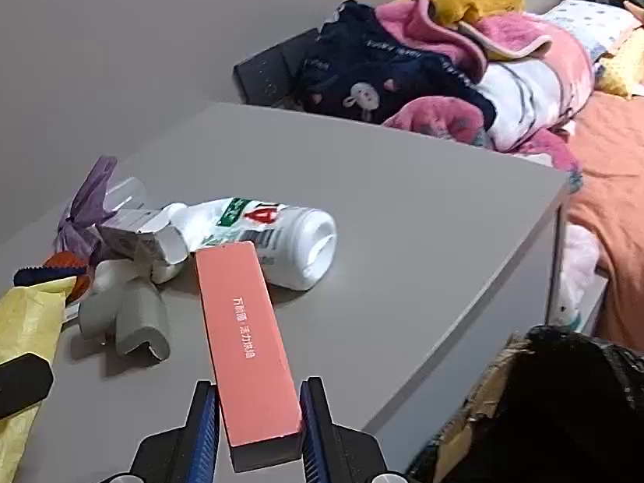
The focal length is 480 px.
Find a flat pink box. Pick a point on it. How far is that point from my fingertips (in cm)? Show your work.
Where the fingertips would meet: pixel (264, 410), depth ≈ 12.9 cm
Flat pink box: pixel (247, 337), depth ≈ 12.4 cm
Forward = object depth − fingertip depth = 12.4 − 12.9 = -0.5 cm
Right of the fingertips ≈ -0.4 cm
Down from the fingertips ≈ -2.1 cm
Total distance = √(forward² + right² + down²) = √((-0.5)² + (-0.4)² + (-2.1)²) = 2.2 cm
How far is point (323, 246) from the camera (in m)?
0.306
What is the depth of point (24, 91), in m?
0.491
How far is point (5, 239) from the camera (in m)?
0.545
